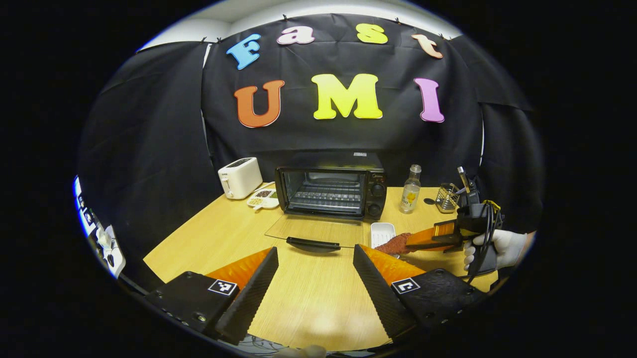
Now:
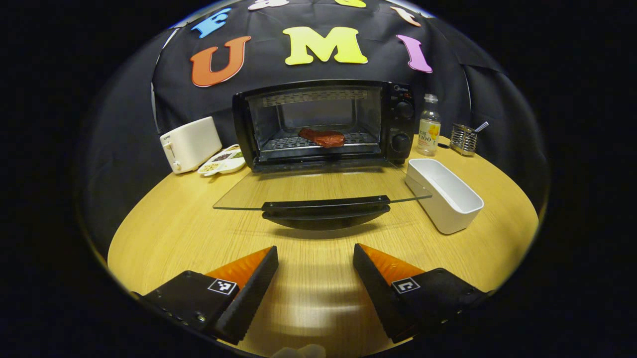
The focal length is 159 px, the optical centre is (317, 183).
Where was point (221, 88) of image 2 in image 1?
[263, 131]
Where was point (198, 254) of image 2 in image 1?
[248, 255]
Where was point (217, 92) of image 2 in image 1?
[259, 134]
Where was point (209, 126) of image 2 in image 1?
[255, 165]
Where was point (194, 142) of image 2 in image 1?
[244, 180]
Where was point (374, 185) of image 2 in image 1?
[349, 234]
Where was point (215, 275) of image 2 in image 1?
on the gripper
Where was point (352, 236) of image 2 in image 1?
[323, 258]
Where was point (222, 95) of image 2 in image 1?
[263, 138]
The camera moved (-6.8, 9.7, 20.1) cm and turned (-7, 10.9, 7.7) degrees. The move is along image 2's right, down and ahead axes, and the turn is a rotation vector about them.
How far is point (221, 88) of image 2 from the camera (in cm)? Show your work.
Same point in image 1: (263, 131)
Lens distortion: too large to triangulate
Depth ≈ 42.6 cm
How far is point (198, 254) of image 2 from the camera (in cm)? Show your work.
Same point in image 1: (248, 255)
Lens distortion: too large to triangulate
Depth ≈ 14.0 cm
